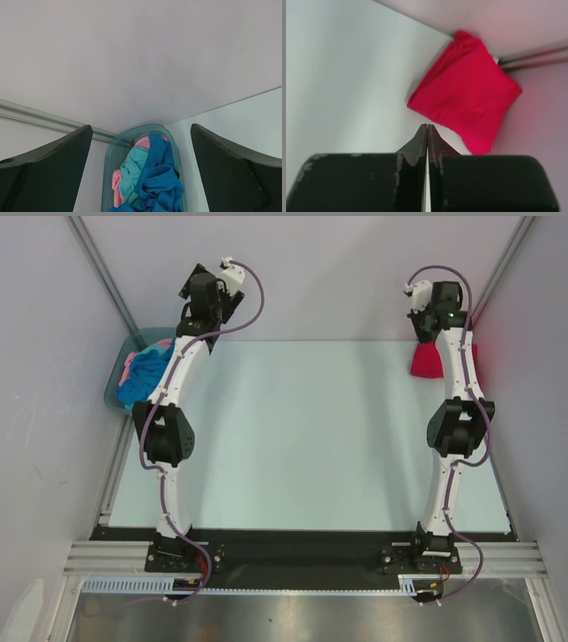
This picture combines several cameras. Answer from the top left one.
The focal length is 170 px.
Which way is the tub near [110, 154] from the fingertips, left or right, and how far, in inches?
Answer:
3.9 inches to the left
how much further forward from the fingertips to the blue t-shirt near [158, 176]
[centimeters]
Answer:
3.0 centimeters
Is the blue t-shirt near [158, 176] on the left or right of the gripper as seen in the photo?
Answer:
right
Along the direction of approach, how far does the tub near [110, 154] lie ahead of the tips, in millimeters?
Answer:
147 millimeters
